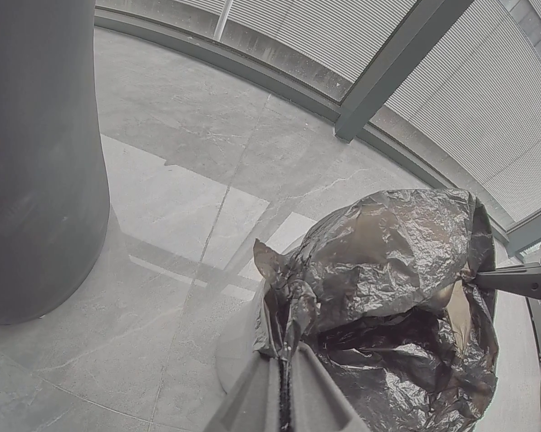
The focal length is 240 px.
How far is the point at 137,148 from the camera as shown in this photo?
44.4 centimetres

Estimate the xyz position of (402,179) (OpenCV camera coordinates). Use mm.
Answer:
(533, -148, 860)

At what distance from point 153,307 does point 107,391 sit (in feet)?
0.454

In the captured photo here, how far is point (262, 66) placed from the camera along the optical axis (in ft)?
2.528

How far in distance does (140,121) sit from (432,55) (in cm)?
91.2

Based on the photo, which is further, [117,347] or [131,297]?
[131,297]

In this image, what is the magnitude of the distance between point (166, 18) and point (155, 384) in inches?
42.35

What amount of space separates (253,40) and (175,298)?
33.60 inches

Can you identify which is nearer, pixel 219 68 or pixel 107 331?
pixel 107 331

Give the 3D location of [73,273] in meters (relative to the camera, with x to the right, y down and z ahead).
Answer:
(-0.249, 0.071, 0.240)

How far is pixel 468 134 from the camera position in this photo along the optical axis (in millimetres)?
782

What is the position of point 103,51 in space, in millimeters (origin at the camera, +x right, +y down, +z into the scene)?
(-537, -523, 563)

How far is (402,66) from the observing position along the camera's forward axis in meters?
0.562

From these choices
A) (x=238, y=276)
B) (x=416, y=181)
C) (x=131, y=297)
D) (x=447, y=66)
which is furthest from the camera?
(x=416, y=181)

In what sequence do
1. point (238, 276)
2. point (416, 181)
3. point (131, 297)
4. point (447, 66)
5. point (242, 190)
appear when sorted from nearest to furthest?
point (131, 297) < point (238, 276) < point (242, 190) < point (447, 66) < point (416, 181)

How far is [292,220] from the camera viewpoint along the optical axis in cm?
51.2

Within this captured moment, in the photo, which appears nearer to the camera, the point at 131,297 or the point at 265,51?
the point at 131,297

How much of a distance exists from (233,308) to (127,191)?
27.9 cm

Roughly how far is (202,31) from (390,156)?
885 mm

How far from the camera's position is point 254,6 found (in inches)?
24.49

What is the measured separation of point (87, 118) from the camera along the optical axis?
176 mm

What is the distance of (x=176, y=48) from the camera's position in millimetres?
699

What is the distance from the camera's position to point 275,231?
47.8 cm
